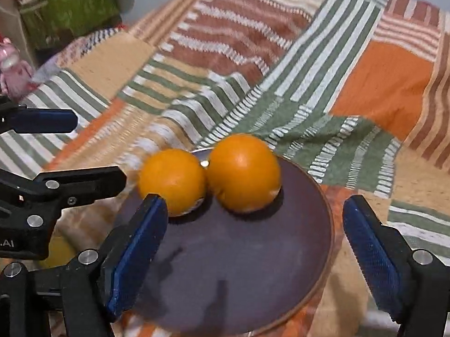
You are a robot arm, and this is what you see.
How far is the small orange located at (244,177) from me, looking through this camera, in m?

It's 0.225 meters away.

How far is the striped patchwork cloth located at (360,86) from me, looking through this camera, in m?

It's 0.362 meters away.

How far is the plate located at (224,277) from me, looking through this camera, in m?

It's 0.203 meters away.

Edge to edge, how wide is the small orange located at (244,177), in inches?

Approximately 2.4 inches.

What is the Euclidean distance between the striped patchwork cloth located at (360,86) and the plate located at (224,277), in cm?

28.9 centimeters

